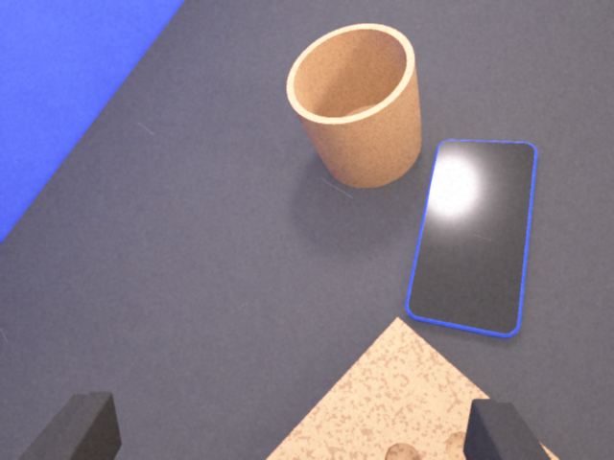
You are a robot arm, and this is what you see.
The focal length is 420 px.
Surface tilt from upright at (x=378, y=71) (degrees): 1 deg
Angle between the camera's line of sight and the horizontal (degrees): 58 deg
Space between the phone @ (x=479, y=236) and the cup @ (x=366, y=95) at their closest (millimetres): 14 mm
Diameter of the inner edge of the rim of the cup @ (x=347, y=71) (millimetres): 84 mm
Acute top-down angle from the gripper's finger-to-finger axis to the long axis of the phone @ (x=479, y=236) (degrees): 74 deg
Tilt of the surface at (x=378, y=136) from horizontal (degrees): 89 deg
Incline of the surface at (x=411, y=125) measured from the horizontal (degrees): 89 deg
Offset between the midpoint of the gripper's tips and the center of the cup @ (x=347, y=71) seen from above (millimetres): 233 mm
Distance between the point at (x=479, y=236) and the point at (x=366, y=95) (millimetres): 162 mm
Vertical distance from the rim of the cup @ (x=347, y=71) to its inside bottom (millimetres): 82 mm
